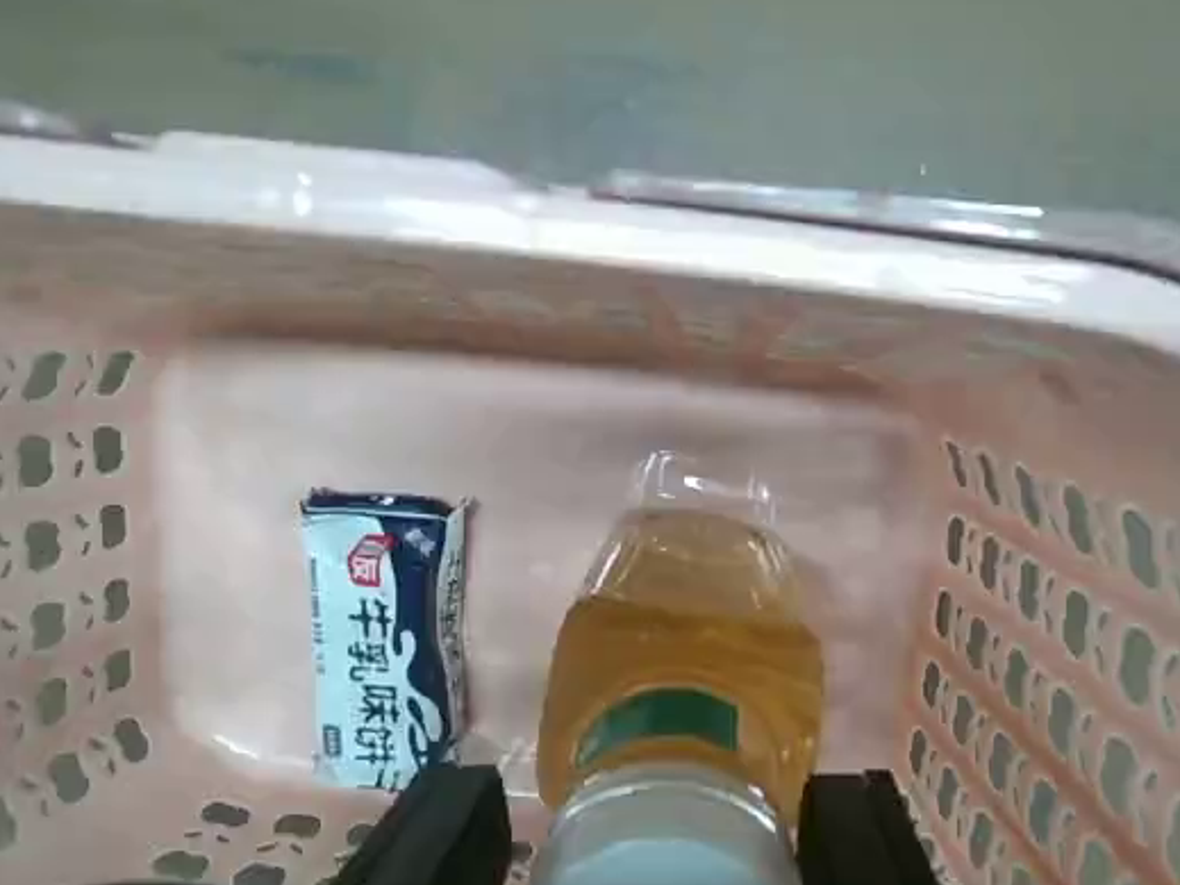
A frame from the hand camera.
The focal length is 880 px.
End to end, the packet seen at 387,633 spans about 3 inches.
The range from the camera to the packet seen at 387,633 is 10 inches.
